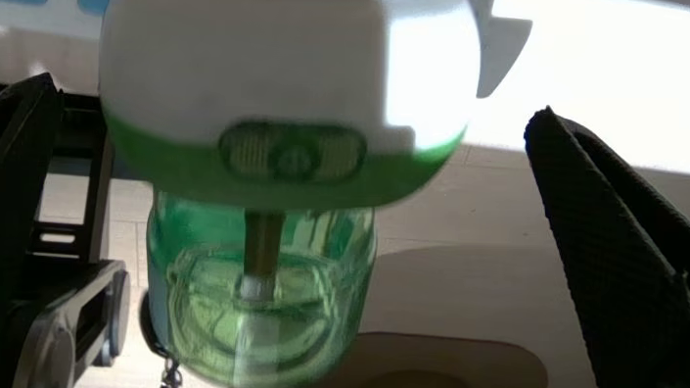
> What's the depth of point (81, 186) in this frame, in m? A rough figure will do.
Seen from the camera, point (81, 186) lies at a depth of 0.82m.
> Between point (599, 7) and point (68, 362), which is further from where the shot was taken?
Between point (68, 362) and point (599, 7), the one lying at greater depth is point (68, 362).
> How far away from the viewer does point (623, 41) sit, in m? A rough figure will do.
The estimated depth of point (623, 41) from the camera is 0.19m.
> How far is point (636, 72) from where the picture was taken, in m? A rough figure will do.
The estimated depth of point (636, 72) from the camera is 0.20m.
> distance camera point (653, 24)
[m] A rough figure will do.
As far as I can tell, point (653, 24) is 0.19m from the camera.
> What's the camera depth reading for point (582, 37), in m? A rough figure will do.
The depth of point (582, 37) is 0.19m.
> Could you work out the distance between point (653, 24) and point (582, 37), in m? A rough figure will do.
The 3D distance between point (653, 24) and point (582, 37) comes to 0.02m.
